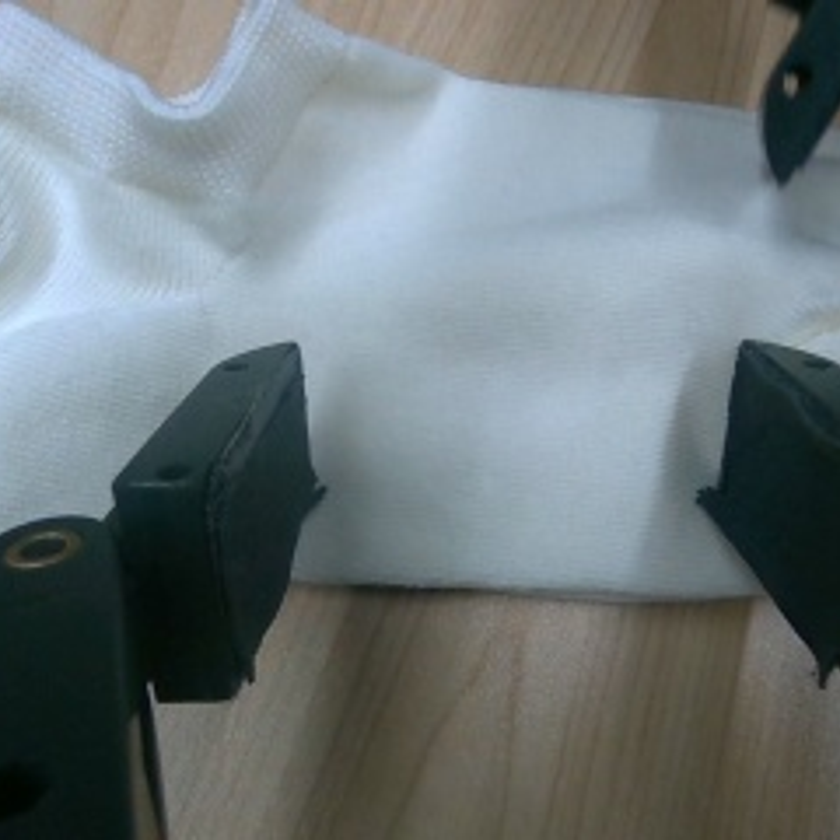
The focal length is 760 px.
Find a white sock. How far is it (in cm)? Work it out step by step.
Location: (428, 351)
Opposite edges: (369, 584), (409, 57)
Apparent span = √((409 - 369)² + (584 - 57)²) = 529 px
Real span ≈ 7.6 cm
Distance = focal length · real span / apparent span = 760 · 7.6 / 529 = 10.9 cm
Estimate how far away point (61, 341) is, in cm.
9.7
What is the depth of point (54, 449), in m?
0.091
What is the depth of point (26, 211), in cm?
10.3
